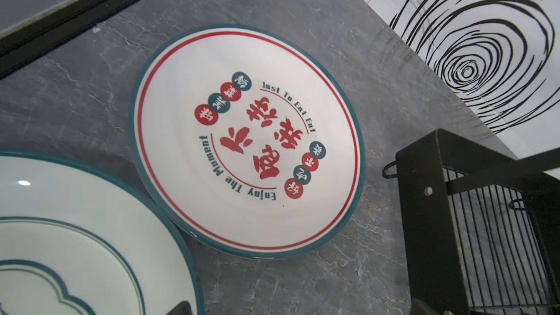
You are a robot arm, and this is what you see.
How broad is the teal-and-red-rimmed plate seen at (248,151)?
20.0 centimeters
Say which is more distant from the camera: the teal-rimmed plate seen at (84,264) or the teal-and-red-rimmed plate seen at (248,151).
the teal-and-red-rimmed plate
